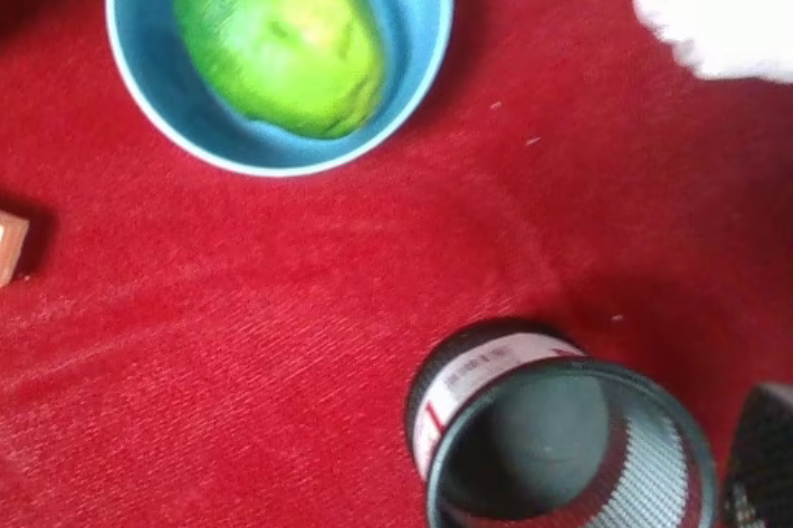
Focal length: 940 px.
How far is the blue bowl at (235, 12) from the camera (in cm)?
31.1
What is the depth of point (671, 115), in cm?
37.1
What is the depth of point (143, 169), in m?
0.37
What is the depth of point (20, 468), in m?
0.38
